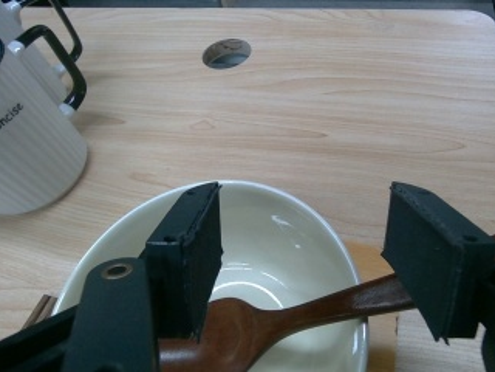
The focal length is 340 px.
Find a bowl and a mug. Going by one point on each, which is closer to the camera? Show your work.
Bowl: pixel (286, 261), depth ≈ 17.2 cm
Mug: pixel (17, 149), depth ≈ 20.9 cm
Comparison: 17.2 < 20.9
Answer: bowl
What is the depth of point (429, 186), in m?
0.22
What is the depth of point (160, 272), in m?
0.07
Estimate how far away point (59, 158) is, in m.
0.24
